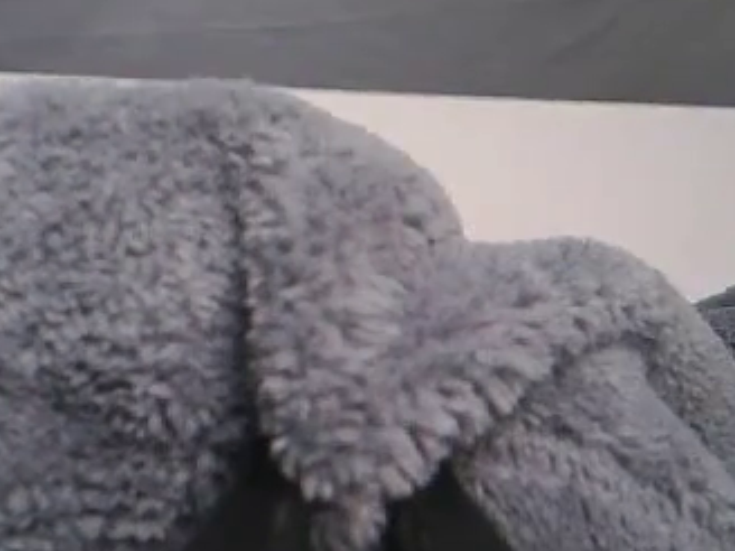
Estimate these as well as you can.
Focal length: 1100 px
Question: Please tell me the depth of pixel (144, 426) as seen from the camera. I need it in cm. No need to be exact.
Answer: Approx. 9 centimeters.

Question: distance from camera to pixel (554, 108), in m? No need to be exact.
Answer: Approx. 0.55 meters.

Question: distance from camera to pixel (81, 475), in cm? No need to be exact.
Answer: Approx. 9 centimeters.

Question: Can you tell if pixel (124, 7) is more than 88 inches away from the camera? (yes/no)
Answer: No.

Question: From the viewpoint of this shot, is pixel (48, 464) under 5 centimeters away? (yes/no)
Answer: No.

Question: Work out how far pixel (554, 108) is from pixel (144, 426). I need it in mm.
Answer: Approx. 487 millimeters.

